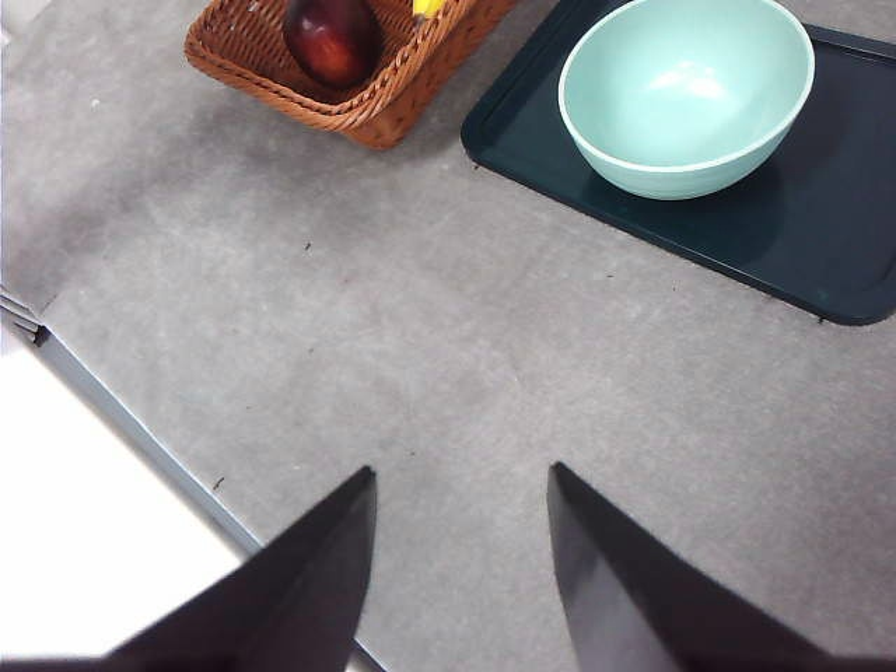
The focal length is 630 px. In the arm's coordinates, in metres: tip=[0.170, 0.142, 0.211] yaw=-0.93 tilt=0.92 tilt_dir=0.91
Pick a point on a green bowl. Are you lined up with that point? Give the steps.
Green bowl: pixel (682, 91)
Where the gripper would land if it went straight down: (598, 597)
Error right in the picture ≈ 0.079 m
Error up in the picture ≈ 0.269 m
Picture right, in the arm's axes = (cos(yaw), sin(yaw)) = (cos(-0.93), sin(-0.93)) = (0.598, -0.802)
Picture up, in the arm's axes = (-sin(yaw), cos(yaw)) = (0.802, 0.598)
Move = error right × picture right + error up × picture up = 0.079 × (0.598, -0.802) + 0.269 × (0.802, 0.598) = (0.263, 0.098) m
Goal = tip + move = (0.170, 0.142) + (0.263, 0.098) = (0.433, 0.240) m
Length of the move = √(0.263² + 0.098²) = 0.281 m
Lined up (within 0.02 m)? 0.281 ≥ 0.02, so no
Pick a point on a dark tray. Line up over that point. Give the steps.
Dark tray: pixel (804, 231)
Where the gripper would land if it went straight down: (598, 597)
Error right in the picture ≈ 0.121 m
Error up in the picture ≈ 0.167 m
Picture right, in the arm's axes = (cos(yaw), sin(yaw)) = (cos(-0.93), sin(-0.93)) = (0.598, -0.802)
Picture up, in the arm's axes = (-sin(yaw), cos(yaw)) = (0.802, 0.598)
Move = error right × picture right + error up × picture up = 0.121 × (0.598, -0.802) + 0.167 × (0.802, 0.598) = (0.206, 0.003) m
Goal = tip + move = (0.170, 0.142) + (0.206, 0.003) = (0.376, 0.145) m
Length of the move = √(0.206² + 0.003²) = 0.206 m
Lined up before the move (within 0.02 m)? 0.206 ≥ 0.02, so no
